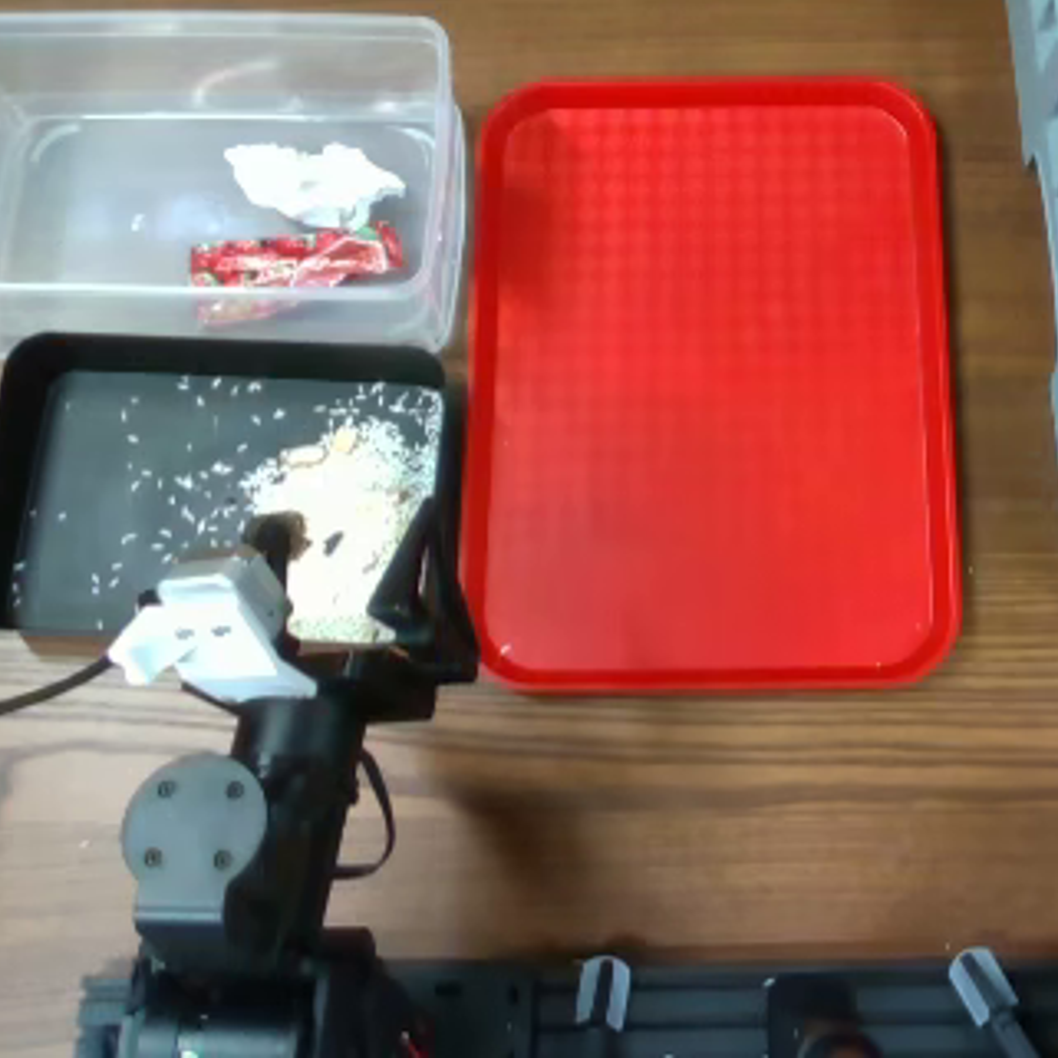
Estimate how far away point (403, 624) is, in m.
0.68
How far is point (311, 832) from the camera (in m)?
0.66
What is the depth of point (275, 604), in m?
0.77
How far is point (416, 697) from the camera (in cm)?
70.3
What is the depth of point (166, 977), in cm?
64.1
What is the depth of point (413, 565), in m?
0.69
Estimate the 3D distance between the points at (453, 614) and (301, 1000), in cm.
18.5
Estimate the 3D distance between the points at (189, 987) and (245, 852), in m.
0.10
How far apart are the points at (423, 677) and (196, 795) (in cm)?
14.3
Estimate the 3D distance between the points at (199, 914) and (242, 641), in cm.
15.8
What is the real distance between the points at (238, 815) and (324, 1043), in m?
0.11
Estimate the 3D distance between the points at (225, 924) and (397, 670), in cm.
16.8
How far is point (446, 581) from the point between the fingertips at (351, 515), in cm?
6.8
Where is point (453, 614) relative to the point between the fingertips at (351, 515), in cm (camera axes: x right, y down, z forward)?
5.7, 4.6, -3.2
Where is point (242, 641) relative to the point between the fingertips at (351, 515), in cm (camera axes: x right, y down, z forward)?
-3.5, 5.6, -5.8
